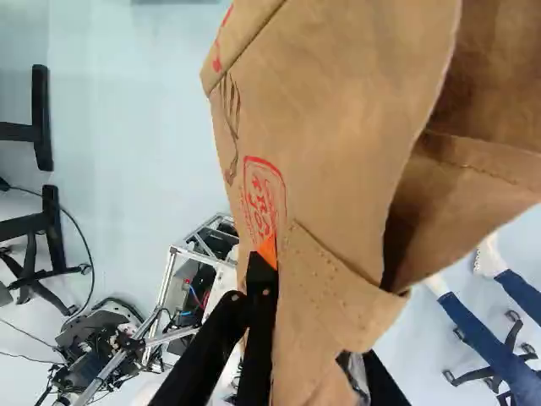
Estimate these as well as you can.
Please tell me the depth of the spot at pixel column 148, row 231 as seen from the camera. (Unit: centimeters) Number only.

128

Please tell me the depth of the spot at pixel column 428, row 372 as seen from the camera. (Unit: centimeters) Number only.

148

Could you tell me how far apart the spot at pixel column 188, row 202 and the spot at pixel column 148, row 231 really are? (Unit: centimeters) Number only.

33

I want to know how far the spot at pixel column 156, row 122 is from the camera. (Unit: centimeters) Number only.

113

Work out whether the spot at pixel column 204, row 296 or the spot at pixel column 471, row 355 is the more distant one.

spot at pixel column 471, row 355

